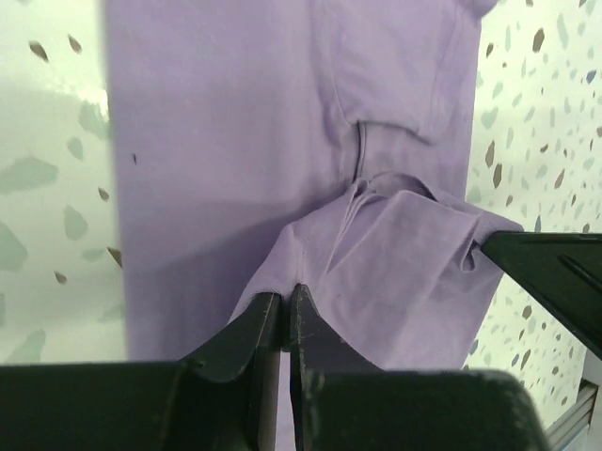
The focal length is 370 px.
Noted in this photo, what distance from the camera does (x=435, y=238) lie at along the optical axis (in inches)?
7.84

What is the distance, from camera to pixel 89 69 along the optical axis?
0.14 m

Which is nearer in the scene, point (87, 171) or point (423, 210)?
point (87, 171)

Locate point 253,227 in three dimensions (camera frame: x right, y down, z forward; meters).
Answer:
(-0.028, 0.000, 0.190)

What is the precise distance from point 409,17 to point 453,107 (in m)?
0.07

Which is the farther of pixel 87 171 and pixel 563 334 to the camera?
pixel 563 334

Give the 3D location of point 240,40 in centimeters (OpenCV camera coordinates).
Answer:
(-3.0, -8.6, 16.6)

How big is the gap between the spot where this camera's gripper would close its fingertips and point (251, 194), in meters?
0.06

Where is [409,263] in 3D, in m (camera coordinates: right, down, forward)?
(0.057, 0.019, 0.203)

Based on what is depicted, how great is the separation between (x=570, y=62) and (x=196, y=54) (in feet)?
1.13

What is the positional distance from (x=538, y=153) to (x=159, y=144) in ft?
1.08

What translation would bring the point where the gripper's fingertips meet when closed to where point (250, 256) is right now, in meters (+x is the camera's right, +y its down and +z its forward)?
(-0.021, -0.010, 0.045)

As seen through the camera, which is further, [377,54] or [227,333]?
[377,54]

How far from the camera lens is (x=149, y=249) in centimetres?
16.5

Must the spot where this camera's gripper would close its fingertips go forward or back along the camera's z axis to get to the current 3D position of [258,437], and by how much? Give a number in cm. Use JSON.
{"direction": "back", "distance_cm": 8.7}

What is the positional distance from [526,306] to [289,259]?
34.8cm

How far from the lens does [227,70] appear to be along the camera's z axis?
0.544ft

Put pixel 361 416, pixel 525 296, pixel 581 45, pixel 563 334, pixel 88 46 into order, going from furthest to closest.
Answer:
pixel 563 334 > pixel 525 296 > pixel 581 45 > pixel 88 46 > pixel 361 416

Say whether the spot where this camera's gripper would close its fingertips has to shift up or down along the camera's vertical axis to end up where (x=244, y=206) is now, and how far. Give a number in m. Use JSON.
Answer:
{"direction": "up", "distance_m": 0.036}

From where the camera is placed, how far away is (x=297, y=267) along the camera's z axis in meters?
0.16

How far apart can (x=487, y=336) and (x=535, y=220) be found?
12.5 cm

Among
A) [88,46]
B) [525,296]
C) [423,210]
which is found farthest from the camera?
[525,296]

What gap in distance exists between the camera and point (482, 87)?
26.9cm

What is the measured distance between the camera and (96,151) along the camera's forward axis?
146 millimetres

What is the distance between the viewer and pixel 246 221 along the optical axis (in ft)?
0.61

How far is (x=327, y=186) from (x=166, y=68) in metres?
0.10

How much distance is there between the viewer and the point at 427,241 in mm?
200
